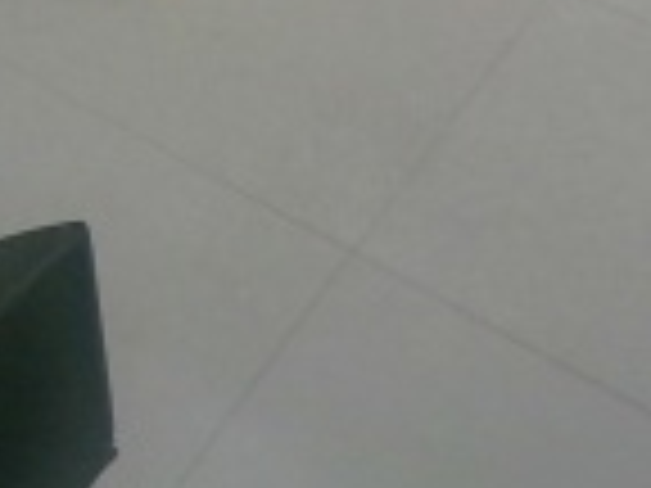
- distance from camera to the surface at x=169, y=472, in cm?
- Depth: 20.5 cm.
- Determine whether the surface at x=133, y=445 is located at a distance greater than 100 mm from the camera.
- yes
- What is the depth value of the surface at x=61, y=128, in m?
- 0.254 m or so.
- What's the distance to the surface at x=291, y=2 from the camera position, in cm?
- Somewhere near 26.1 cm.
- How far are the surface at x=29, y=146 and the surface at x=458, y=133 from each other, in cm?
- Somewhere around 10.5 cm.
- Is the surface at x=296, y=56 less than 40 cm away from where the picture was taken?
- yes
